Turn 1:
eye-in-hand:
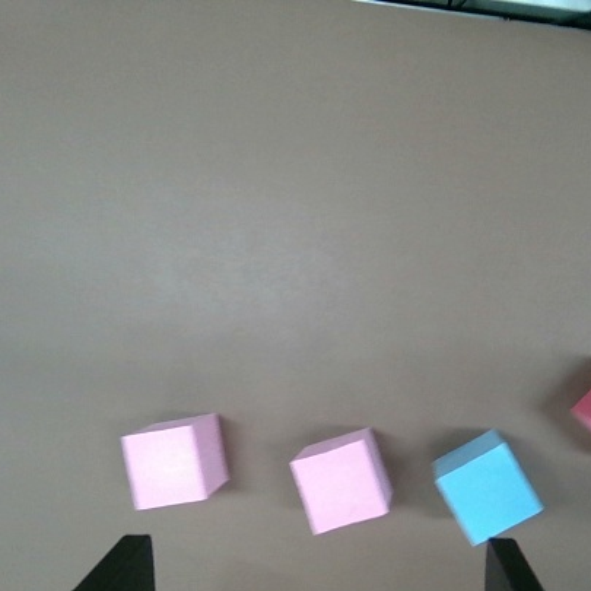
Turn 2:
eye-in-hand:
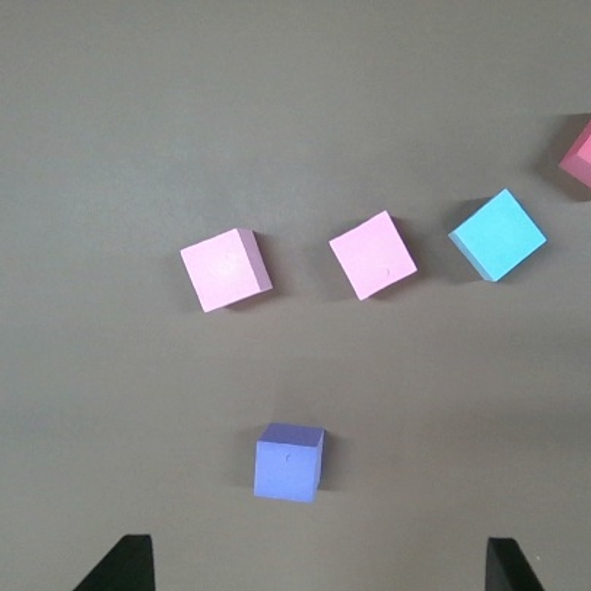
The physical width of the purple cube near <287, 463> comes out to 7 cm.
